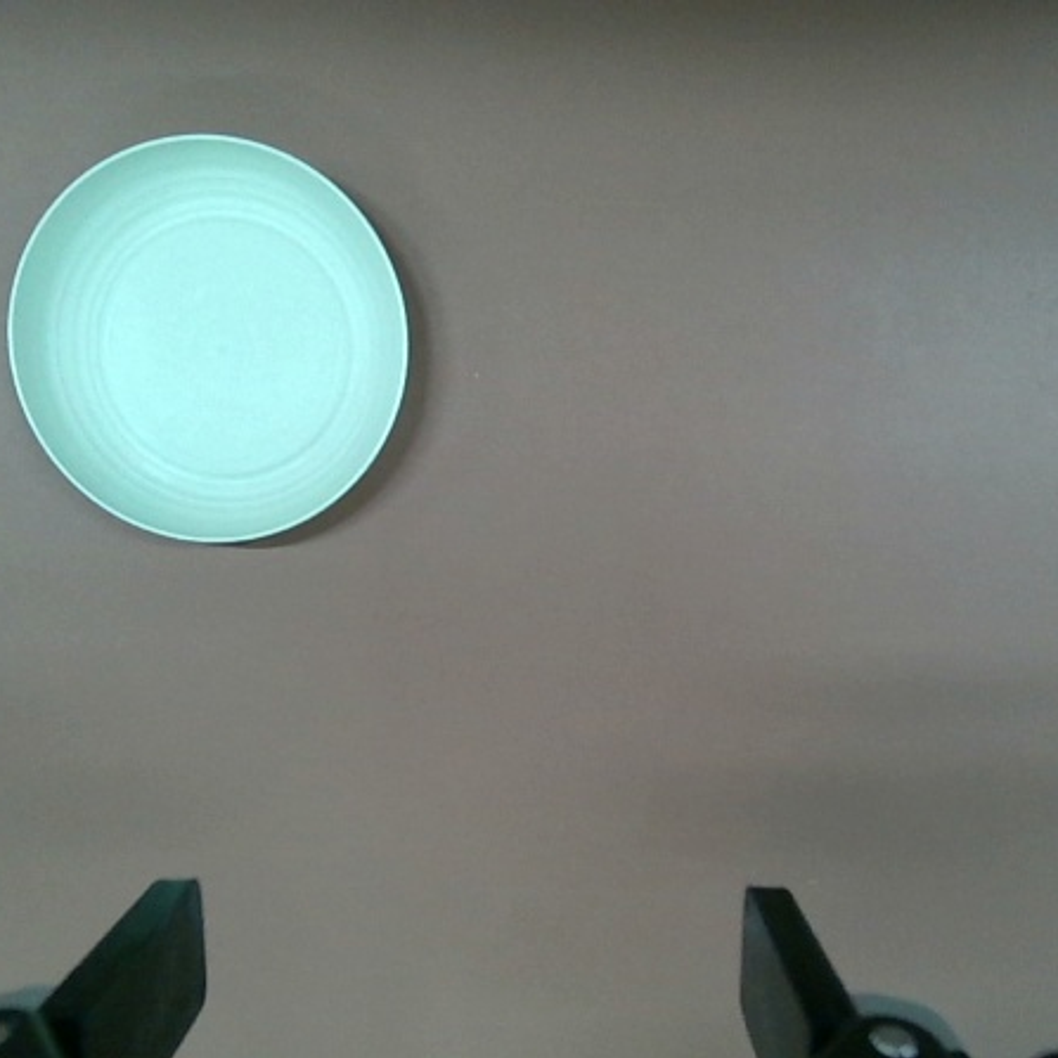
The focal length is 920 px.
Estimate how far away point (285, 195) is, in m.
0.52
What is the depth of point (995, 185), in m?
0.54
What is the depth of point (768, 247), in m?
0.54
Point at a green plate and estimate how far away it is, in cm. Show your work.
Location: (207, 337)
Endpoints: (208, 136), (208, 543)
Span in the image = 543 - 136 = 407 px
Real span ≈ 23.0 cm
Distance from the camera = focal length × real span / span in the image = 920 × 23.0 / 407 = 52.0 cm
